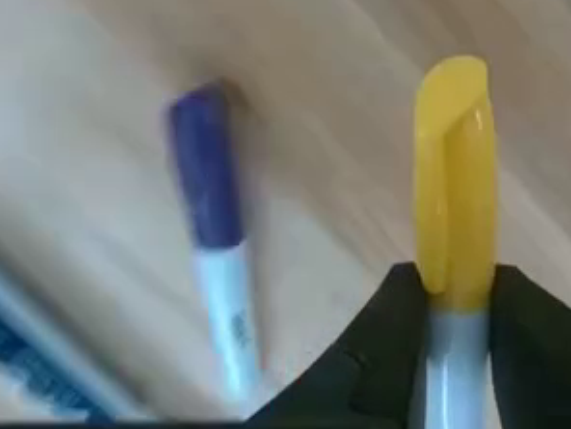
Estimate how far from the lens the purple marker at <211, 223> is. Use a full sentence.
The camera sees the purple marker at <211, 223> at a depth of 148mm.
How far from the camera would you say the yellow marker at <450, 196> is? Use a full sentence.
The z-distance from the camera to the yellow marker at <450, 196> is 88mm.
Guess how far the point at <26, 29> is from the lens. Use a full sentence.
Relative to the camera, the point at <26, 29> sits at a depth of 145mm.
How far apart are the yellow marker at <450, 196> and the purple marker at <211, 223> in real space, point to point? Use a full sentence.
The distance from the yellow marker at <450, 196> to the purple marker at <211, 223> is 72mm.
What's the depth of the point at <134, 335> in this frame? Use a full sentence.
Relative to the camera, the point at <134, 335> sits at a depth of 183mm.
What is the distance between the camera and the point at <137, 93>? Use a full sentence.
The estimated depth of the point at <137, 93> from the camera is 147mm.
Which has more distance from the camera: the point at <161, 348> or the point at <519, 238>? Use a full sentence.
Comparing the point at <519, 238> with the point at <161, 348>, the object at greater depth is the point at <161, 348>.
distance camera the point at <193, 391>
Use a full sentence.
The range from the camera to the point at <193, 391> is 190mm.
